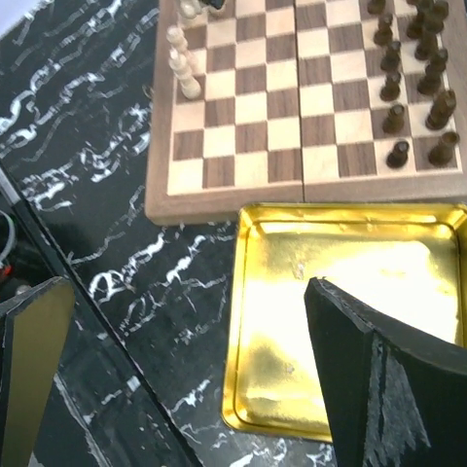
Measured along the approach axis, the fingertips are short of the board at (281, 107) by 0.251m.
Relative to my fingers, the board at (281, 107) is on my right.
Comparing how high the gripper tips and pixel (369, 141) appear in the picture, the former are lower.
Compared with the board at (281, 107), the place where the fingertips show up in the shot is lower.
